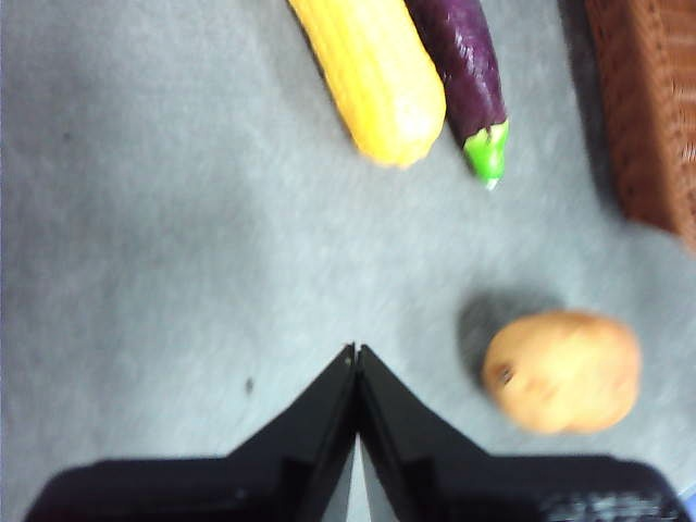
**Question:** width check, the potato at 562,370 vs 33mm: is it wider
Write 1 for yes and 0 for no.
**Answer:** 1

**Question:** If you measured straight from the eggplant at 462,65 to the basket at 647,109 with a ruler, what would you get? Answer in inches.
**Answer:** 5.6in.

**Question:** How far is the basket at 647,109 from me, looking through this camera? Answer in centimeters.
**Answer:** 30.7cm.

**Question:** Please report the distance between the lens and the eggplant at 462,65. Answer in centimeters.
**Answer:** 24.3cm.

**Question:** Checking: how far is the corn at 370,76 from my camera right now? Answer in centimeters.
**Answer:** 20.8cm.

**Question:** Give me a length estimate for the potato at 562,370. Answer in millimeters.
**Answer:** 80mm.

